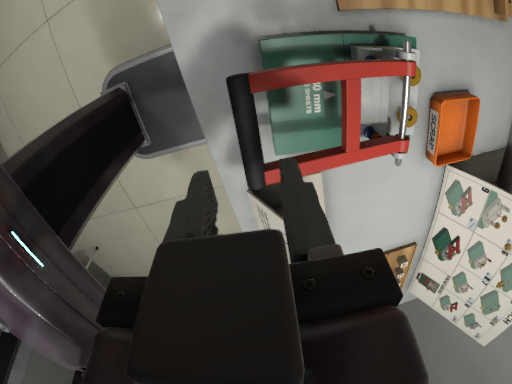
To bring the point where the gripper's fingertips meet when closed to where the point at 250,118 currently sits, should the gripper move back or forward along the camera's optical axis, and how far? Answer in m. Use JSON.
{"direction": "forward", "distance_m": 0.019}

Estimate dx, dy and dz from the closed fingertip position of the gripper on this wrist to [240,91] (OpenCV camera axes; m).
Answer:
(-0.005, -0.064, 0.006)

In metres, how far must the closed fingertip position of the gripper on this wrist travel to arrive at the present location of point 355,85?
0.122

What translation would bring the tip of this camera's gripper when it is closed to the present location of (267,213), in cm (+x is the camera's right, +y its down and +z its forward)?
(2.1, 3.5, 17.3)

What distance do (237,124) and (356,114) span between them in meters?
0.103

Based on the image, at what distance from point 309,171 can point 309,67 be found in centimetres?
9.1

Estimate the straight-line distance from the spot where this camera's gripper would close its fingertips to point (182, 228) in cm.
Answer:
6.1

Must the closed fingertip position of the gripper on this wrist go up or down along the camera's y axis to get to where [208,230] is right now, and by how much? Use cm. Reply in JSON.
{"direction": "down", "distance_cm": 2.6}

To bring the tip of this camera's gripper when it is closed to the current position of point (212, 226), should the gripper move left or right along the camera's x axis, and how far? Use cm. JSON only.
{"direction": "left", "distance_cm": 1.9}

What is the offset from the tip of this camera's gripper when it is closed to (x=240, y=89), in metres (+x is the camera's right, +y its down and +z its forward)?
(-0.005, -0.065, 0.005)

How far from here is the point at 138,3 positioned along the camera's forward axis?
762 millimetres

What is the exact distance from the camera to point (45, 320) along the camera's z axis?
0.139 m

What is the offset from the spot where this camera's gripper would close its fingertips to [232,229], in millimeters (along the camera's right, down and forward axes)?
(-139, 236, 1357)

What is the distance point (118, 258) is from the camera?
1.676 meters

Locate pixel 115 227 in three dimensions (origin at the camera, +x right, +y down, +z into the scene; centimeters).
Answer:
(-94.8, 23.9, 148.6)

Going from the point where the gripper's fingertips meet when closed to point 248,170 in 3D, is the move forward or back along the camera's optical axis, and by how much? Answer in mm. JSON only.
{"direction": "forward", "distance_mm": 46}

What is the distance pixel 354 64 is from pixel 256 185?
130mm

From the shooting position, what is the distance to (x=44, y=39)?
76.0cm

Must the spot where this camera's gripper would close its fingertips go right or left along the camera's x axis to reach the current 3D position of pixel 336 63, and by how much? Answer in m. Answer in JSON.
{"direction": "right", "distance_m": 0.068}

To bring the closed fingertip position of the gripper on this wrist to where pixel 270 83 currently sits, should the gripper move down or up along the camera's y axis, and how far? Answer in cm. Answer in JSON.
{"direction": "up", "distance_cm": 7.2}
